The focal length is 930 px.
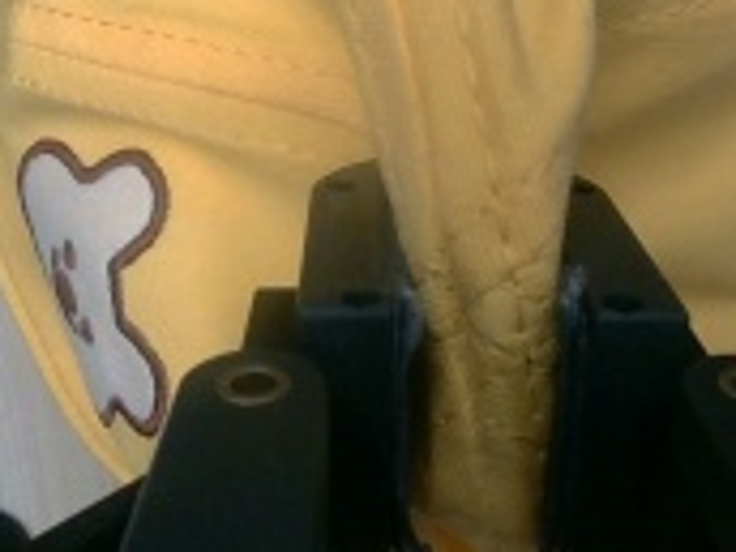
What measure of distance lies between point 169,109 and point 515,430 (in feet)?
0.20

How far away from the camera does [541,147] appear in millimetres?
85

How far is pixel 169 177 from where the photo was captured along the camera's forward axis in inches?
4.76

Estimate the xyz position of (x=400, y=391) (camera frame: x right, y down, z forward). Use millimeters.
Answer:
(3, 10, 81)

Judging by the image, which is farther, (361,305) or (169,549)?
(361,305)

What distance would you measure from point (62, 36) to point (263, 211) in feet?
0.11

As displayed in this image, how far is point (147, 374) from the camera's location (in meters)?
0.13

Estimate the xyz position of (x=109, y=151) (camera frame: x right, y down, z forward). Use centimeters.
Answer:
(-3.5, -1.7, 12.4)

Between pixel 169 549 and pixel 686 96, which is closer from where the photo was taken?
pixel 169 549

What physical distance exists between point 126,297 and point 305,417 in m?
0.07

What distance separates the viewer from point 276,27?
0.11 m

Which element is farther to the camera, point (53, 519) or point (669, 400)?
point (53, 519)

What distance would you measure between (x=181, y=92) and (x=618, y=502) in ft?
0.23

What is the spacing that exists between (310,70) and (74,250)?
0.153ft

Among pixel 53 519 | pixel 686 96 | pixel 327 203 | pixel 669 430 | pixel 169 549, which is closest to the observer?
pixel 169 549

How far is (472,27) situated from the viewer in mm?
81

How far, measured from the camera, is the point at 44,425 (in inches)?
15.74

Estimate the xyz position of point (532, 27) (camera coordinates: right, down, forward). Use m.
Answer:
(0.016, -0.024, 0.087)

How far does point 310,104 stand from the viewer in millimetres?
113

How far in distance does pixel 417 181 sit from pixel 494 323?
1.5 centimetres

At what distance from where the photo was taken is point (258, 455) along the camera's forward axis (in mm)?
66

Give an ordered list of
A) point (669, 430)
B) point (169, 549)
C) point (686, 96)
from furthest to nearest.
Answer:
1. point (686, 96)
2. point (669, 430)
3. point (169, 549)

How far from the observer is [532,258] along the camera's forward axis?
3.38 inches
